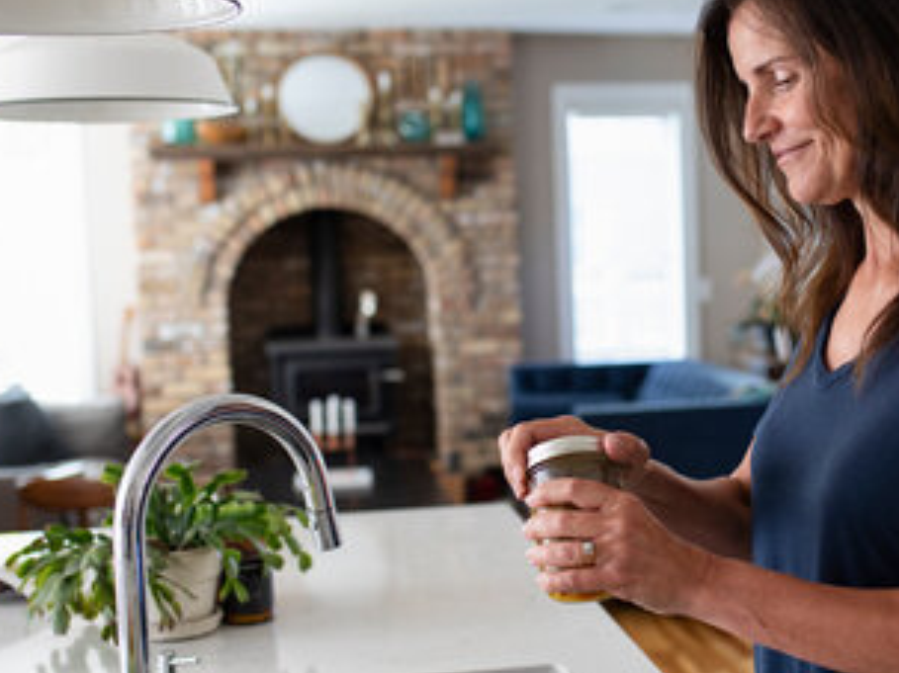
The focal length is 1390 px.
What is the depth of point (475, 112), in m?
7.74
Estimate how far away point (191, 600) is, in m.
1.82
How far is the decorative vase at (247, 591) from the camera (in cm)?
189.6
